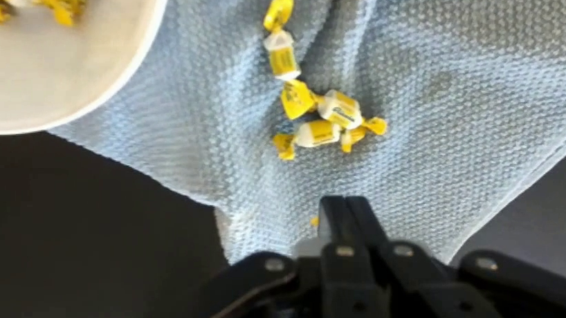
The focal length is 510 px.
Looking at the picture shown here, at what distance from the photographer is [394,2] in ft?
0.878

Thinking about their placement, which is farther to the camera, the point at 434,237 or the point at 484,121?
the point at 434,237

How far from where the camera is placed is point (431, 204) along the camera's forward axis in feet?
1.101

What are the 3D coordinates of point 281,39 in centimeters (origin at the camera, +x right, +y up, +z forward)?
(-0.1, 5.9, 25.4)

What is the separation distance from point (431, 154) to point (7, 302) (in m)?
0.323

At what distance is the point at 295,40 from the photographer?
266mm

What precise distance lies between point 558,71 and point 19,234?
346mm

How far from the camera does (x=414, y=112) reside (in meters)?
0.300

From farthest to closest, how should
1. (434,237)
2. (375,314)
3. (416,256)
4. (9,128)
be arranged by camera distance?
(434,237), (9,128), (416,256), (375,314)

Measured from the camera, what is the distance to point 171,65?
0.242 meters

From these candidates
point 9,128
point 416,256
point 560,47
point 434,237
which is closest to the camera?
point 416,256

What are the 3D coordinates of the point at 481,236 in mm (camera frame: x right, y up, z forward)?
(139, -55, 363)

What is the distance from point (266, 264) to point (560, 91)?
0.247 metres

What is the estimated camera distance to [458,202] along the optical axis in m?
0.335

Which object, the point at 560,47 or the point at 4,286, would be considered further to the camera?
the point at 4,286

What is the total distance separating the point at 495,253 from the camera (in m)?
0.126

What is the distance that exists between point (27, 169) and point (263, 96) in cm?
15.9

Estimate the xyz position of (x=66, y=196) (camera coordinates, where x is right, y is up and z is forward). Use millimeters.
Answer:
(-140, -24, 322)

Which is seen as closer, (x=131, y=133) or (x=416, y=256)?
(x=416, y=256)

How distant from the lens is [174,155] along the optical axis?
27.4 centimetres

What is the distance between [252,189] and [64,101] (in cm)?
10.9

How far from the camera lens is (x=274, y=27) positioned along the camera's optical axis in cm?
25.5

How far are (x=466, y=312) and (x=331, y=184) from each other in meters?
0.225
